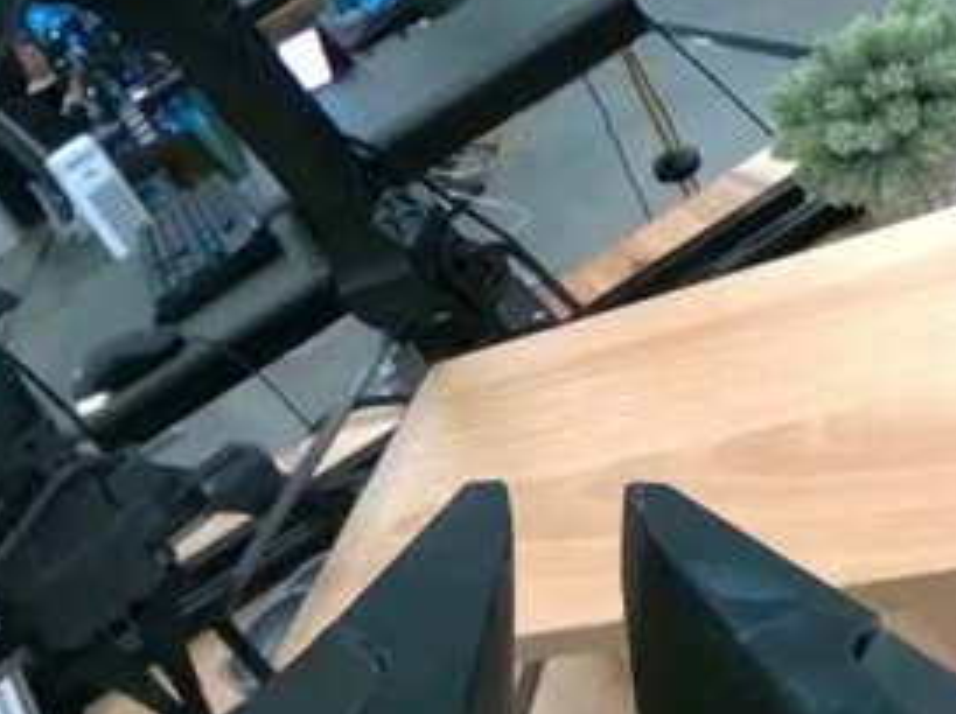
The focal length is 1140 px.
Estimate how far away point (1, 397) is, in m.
0.449
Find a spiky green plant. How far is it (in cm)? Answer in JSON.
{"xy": [919, 82], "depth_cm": 64.8}
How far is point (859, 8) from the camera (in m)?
3.557
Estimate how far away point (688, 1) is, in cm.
459.2
